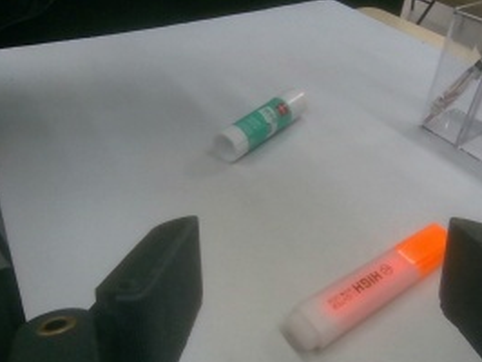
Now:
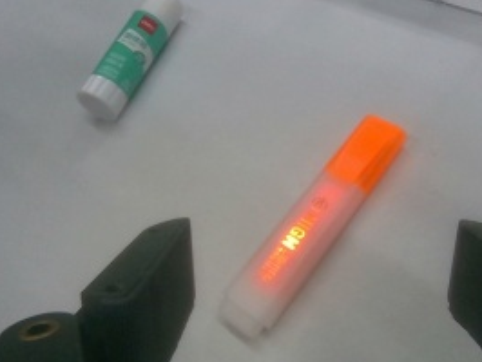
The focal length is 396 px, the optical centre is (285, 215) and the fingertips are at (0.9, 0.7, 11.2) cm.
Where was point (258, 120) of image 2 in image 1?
[344, 200]
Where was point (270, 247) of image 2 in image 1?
[342, 285]
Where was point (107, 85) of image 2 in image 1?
[240, 136]
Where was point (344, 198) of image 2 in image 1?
[406, 272]
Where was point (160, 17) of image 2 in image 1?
[291, 107]
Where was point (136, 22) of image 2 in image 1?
[275, 104]
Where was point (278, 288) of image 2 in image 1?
[340, 317]
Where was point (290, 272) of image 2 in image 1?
[352, 309]
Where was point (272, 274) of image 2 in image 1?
[338, 305]
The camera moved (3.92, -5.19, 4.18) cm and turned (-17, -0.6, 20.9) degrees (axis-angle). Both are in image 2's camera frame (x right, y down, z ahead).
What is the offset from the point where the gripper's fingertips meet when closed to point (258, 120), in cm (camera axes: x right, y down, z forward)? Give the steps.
Match in image 1: (344, 200)
Lens distortion: small
With the camera's turn undone = (344, 200) rotated by (17, 0.6, -20.9) degrees = (320, 57)
Parallax in y = 57 - 120 = -63 px
Pixels from centre = 57 - 215 = -158 px
Depth = (focal length * move down - pixels from centre * move ahead) / parallax = (396 * (-5.19) - (-158) * 4.18) / (-63) = (-2055.24 - (-660.44)) / (-63) = -1394.8 / (-63) = 22.1 cm
Right of the camera = (x - centre x) * depth / focal length = (258 - 285) * 22.1 / 396 = -1.5 cm
Down from the camera = (y - centre y) * depth / focal length = (120 - 215) * 22.1 / 396 = -5.3 cm
From the fingertips = (right, down, depth) - fingertips = (-1.5, -5.3, 22.1) - (0.9, 0.7, 11.2) = (-2.4, -6.0, 10.9) cm
If I closed now, would that point be between the fingertips? no
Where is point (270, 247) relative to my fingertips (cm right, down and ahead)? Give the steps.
Match in image 1: (342, 285)
Lens distortion: small
With the camera's turn undone = (342, 285) rotated by (17, 0.6, -20.9) degrees = (346, 143)
Parallax in y = 143 - 247 = -104 px
Pixels from centre = 143 - 215 = -72 px
Depth = (focal length * move down - pixels from centre * move ahead) / parallax = (396 * (-5.19) - (-72) * 4.18) / (-104) = (-2055.24 - (-300.96)) / (-104) = -1754.28 / (-104) = 16.9 cm
Right of the camera = (x - centre x) * depth / focal length = (270 - 285) * 16.9 / 396 = -0.6 cm
Down from the camera = (y - centre y) * depth / focal length = (247 - 215) * 16.9 / 396 = 1.4 cm
From the fingertips = (right, down, depth) - fingertips = (-0.6, 1.4, 16.9) - (0.9, 0.7, 11.2) = (-1.5, 0.7, 5.7) cm
If I closed now, would that point be between the fingertips? no
